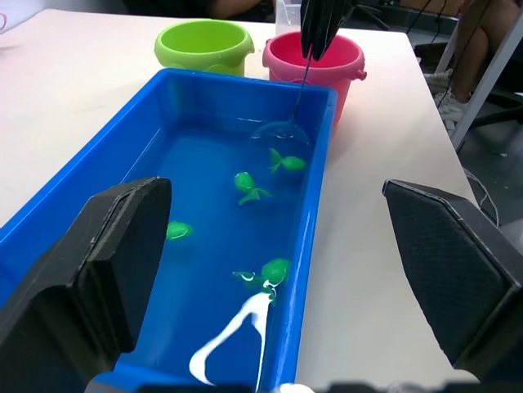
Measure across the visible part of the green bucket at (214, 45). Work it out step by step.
Actual size ≈ 11.3 cm
Edges: (156, 39), (253, 50)
Size in pixels = √((253 - 156)² + (50 - 39)²) = 98 px
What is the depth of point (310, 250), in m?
0.19
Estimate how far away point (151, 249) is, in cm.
7.9
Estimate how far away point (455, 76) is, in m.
1.17
